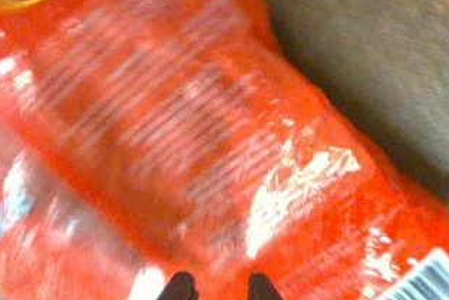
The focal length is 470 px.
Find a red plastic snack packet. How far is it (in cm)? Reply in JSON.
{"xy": [53, 10], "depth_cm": 9.9}
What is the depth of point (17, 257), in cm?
11.2
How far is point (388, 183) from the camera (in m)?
0.111
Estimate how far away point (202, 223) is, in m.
0.114
